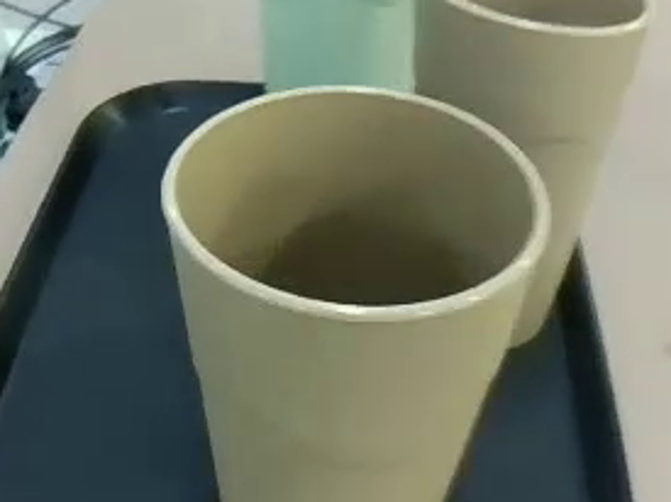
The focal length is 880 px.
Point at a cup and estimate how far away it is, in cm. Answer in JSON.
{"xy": [362, 232], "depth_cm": 24.9}
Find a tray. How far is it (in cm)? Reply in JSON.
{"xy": [69, 466], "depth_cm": 33.4}
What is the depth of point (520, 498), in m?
0.32
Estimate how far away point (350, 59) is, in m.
0.40
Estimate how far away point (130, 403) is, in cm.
35.5
